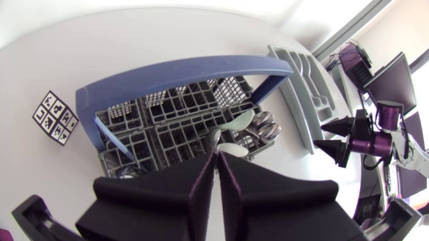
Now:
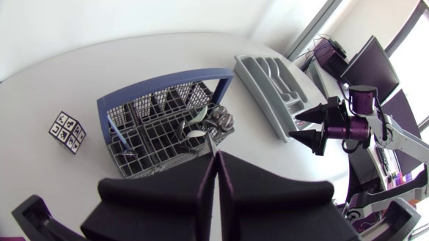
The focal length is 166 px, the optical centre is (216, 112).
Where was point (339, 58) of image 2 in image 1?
[364, 67]
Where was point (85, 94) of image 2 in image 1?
[85, 69]
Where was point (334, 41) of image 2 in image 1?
[362, 48]
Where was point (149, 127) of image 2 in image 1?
[163, 130]
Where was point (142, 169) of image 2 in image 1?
hidden
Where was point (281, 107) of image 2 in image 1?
[312, 112]
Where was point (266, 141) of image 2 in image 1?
[292, 150]
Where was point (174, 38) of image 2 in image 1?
[200, 14]
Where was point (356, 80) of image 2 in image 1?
[375, 93]
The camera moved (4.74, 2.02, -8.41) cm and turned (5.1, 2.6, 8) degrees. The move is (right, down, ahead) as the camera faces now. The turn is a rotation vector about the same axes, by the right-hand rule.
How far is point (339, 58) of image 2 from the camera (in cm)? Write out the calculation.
Match in image 1: (364, 67)
Lens distortion: too large to triangulate
Estimated depth ~ 102.5 cm
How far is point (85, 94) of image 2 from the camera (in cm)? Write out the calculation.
Match in image 1: (85, 69)
Lens distortion: too large to triangulate
Estimated depth ~ 34.6 cm
